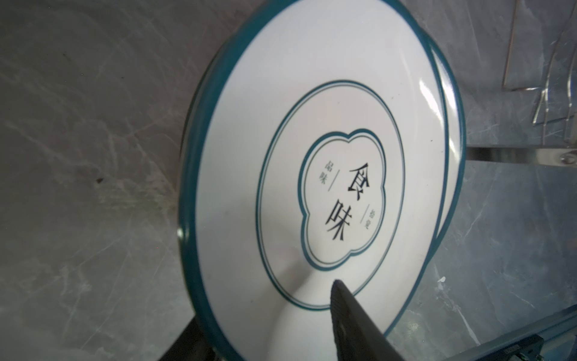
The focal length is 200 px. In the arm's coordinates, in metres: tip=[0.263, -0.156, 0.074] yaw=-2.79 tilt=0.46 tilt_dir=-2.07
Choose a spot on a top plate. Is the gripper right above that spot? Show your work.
Top plate: pixel (315, 169)
Where the gripper would land: (254, 235)
Gap right in the picture ≈ 0.021 m
Gap up in the picture ≈ 0.052 m
Picture right, in the arm's axes = (cos(yaw), sin(yaw)) = (cos(-2.79), sin(-2.79)) = (-0.939, -0.344)
Picture up, in the arm's axes = (-sin(yaw), cos(yaw)) = (0.344, -0.939)
Move = gap right × picture right + gap up × picture up = 0.021 × (-0.939, -0.344) + 0.052 × (0.344, -0.939) = (-0.002, -0.056) m
New position = tip + move = (0.263, -0.156) + (-0.002, -0.056) = (0.261, -0.212) m
Distance to move = √((-0.002)² + (-0.056)²) = 0.056 m
Lined up (within 0.02 m)? 0.056 ≥ 0.02, so no
